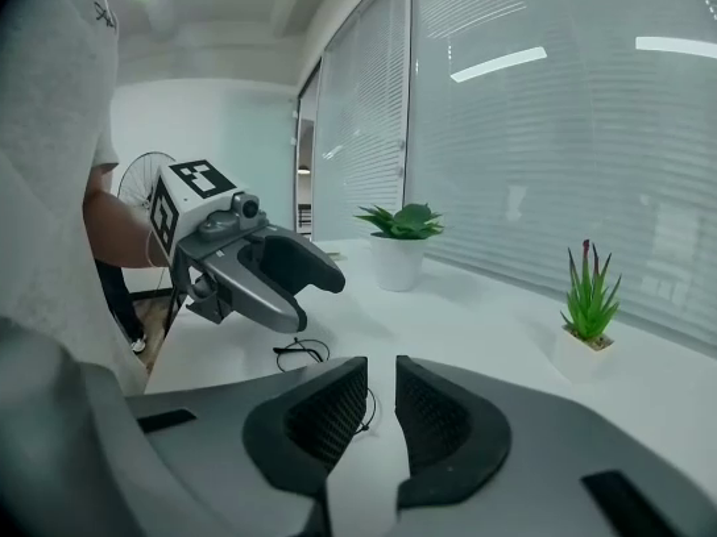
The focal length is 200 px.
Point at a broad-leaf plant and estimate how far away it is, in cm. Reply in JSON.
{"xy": [400, 224], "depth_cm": 28.4}
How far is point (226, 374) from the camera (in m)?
0.15
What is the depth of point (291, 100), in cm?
193.5
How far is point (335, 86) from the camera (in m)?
1.10
